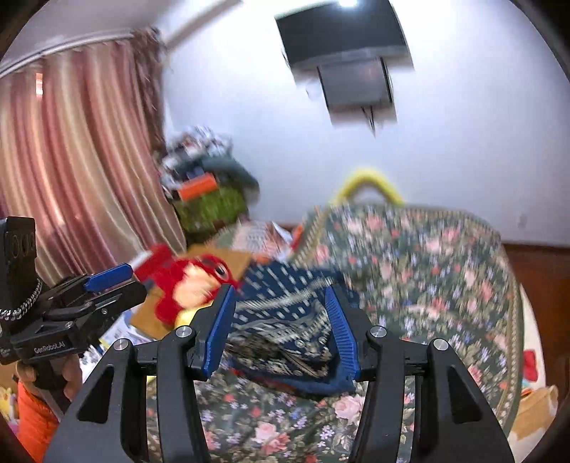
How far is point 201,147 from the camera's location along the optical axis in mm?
1546

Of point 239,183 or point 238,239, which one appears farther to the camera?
point 239,183

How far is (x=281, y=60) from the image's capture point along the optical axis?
45.41 inches

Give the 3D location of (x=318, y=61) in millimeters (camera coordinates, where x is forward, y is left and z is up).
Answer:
(1012, -245, 1056)

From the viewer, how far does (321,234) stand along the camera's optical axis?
669 millimetres

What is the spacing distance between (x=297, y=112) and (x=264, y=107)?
0.868 feet

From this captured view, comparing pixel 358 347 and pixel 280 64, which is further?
pixel 280 64

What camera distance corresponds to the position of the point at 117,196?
4.464ft

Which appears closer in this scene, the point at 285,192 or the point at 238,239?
the point at 238,239

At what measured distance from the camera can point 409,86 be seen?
0.903 metres

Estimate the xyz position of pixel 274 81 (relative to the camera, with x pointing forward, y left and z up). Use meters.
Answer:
(1.266, 0.025, 1.078)

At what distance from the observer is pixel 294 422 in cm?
27.9

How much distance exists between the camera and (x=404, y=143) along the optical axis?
1.128 m

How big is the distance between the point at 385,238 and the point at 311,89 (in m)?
1.134

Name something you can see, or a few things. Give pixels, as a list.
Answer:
- striped curtain (71, 150)

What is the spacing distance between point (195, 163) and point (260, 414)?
1.552m

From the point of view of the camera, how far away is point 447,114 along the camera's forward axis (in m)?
0.870

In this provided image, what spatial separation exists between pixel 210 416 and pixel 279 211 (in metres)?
1.686
